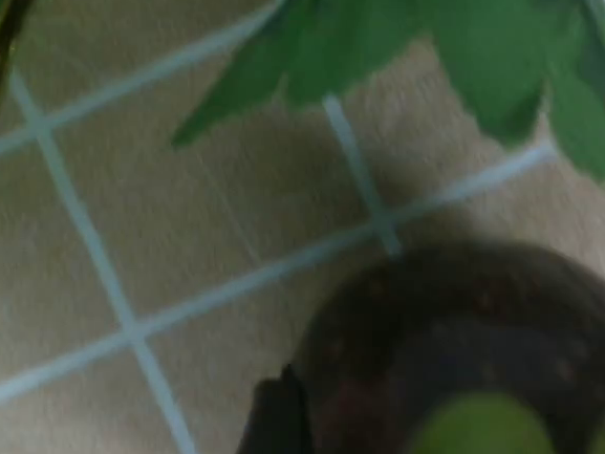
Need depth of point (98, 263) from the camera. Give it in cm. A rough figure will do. 18
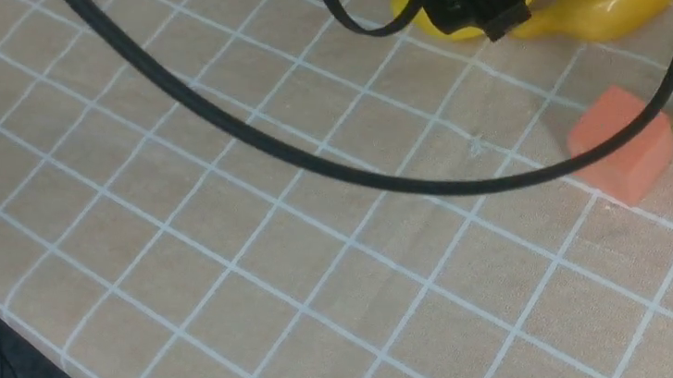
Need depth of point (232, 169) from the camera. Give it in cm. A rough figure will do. 47
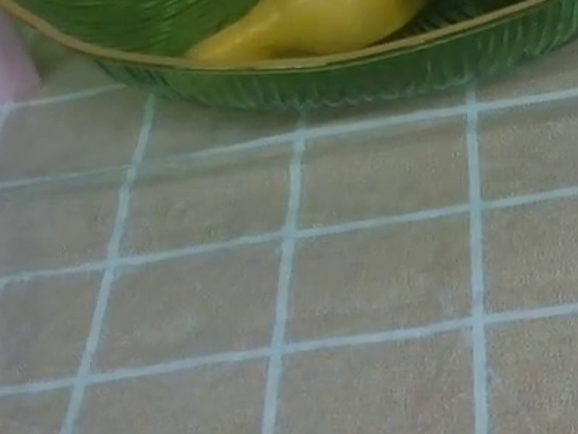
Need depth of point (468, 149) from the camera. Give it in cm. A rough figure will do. 35
